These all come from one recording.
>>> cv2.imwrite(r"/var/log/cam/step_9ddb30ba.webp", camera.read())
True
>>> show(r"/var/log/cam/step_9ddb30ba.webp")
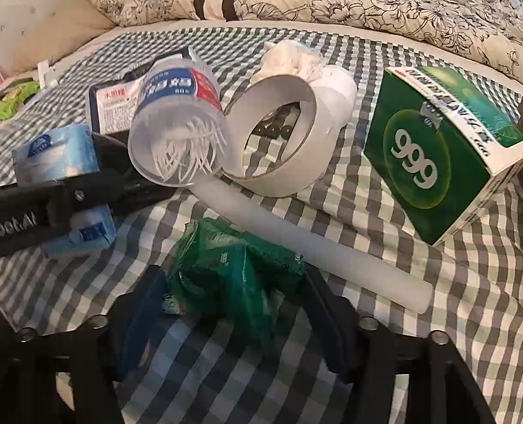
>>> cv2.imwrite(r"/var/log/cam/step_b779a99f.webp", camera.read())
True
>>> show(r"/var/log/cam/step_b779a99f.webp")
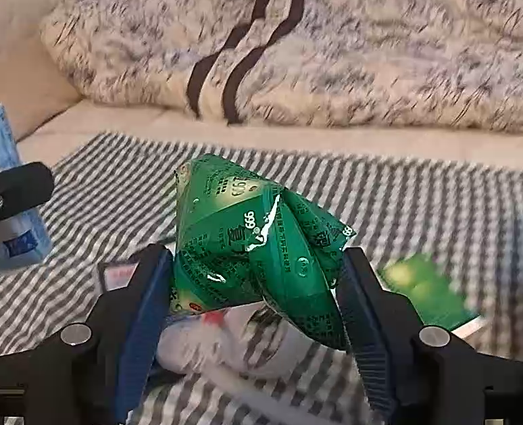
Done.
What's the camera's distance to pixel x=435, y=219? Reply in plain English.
I'd say 474 mm.
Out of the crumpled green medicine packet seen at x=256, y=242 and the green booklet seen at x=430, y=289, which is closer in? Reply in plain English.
Closer: the crumpled green medicine packet
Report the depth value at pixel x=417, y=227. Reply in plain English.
Roughly 469 mm from the viewpoint.
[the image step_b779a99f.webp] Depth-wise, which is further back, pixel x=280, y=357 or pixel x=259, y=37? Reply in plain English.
That's pixel x=259, y=37.
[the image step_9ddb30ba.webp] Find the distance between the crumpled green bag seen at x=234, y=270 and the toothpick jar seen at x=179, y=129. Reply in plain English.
That's roughly 82 mm.
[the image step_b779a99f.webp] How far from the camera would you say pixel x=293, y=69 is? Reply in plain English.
It's 771 mm away.
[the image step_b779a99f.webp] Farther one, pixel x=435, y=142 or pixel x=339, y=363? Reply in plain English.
Farther: pixel x=435, y=142
